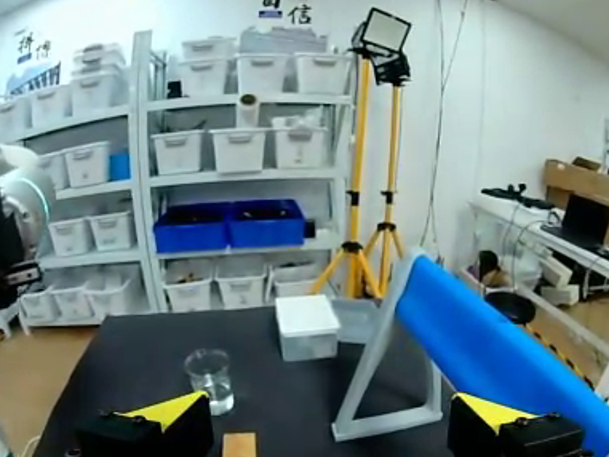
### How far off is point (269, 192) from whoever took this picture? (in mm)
2386

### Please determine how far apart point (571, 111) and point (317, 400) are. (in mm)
3721

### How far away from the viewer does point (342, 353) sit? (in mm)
589

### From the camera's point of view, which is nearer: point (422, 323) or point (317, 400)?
point (422, 323)

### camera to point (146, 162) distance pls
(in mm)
1686

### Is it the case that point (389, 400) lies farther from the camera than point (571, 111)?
no

